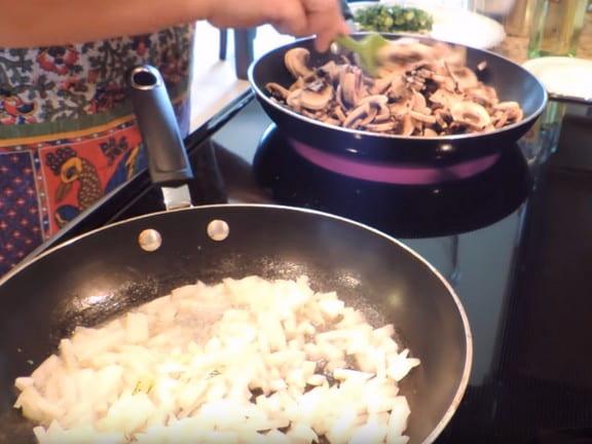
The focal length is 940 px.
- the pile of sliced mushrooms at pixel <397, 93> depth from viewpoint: 91.8cm
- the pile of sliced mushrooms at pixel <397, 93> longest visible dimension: 24.9cm
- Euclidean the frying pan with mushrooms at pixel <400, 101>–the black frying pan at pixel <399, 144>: 10.6cm
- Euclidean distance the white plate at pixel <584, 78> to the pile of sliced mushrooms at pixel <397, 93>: 32.5cm
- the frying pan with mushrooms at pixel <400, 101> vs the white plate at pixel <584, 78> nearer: the frying pan with mushrooms
